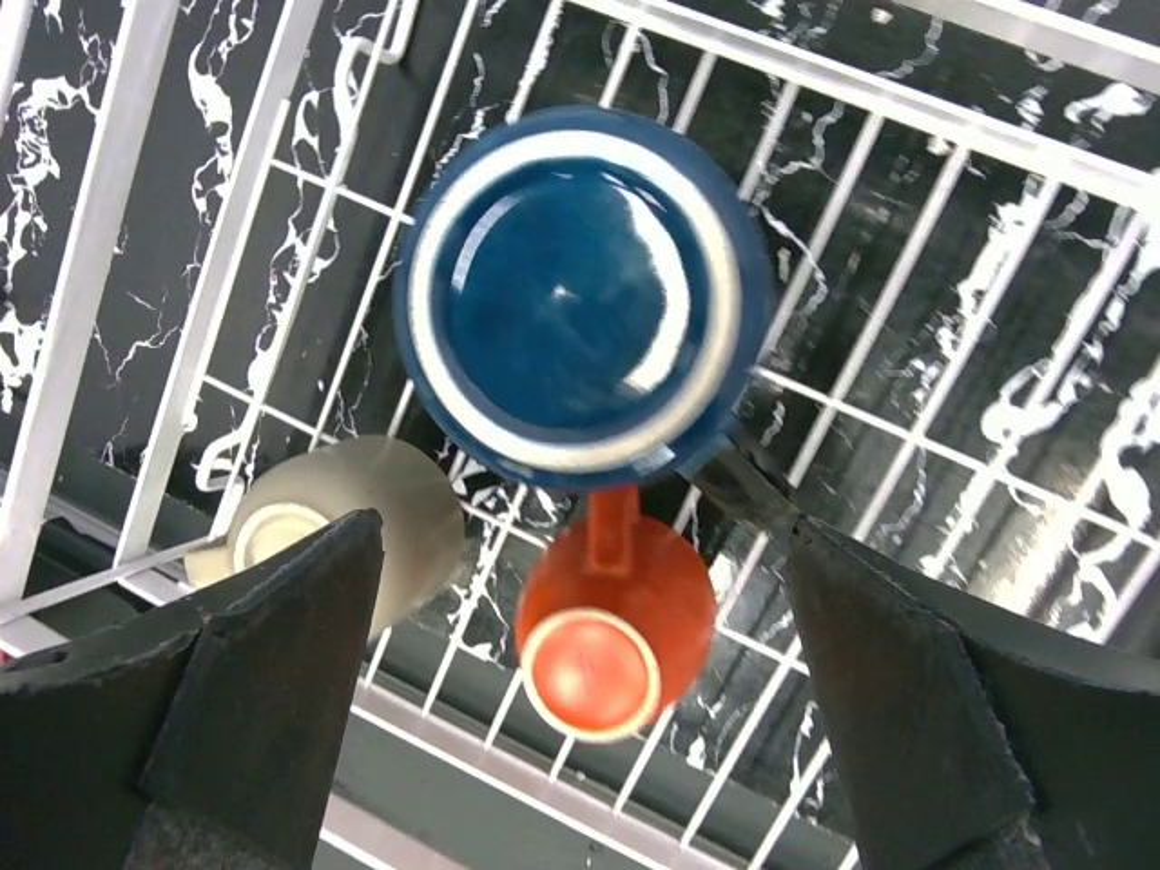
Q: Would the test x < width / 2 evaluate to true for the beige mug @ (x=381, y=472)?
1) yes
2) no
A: 1) yes
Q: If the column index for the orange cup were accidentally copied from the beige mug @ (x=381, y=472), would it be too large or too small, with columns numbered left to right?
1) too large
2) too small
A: 2) too small
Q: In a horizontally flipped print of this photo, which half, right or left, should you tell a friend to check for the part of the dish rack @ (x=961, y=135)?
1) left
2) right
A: 1) left
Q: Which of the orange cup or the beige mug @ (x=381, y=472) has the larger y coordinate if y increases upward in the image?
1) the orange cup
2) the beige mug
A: 2) the beige mug
